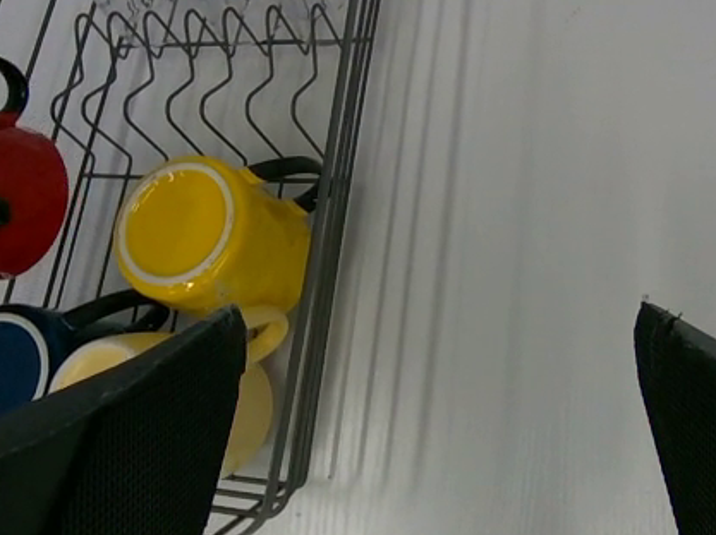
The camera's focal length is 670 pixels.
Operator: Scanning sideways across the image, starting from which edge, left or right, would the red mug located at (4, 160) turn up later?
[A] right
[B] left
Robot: A
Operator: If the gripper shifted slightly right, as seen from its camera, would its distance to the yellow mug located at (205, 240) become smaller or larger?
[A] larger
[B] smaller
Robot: A
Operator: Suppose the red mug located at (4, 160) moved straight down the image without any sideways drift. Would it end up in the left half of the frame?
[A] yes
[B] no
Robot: A
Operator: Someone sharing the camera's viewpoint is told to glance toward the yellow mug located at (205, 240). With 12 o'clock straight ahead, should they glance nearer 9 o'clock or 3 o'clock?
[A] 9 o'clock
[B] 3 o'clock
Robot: A
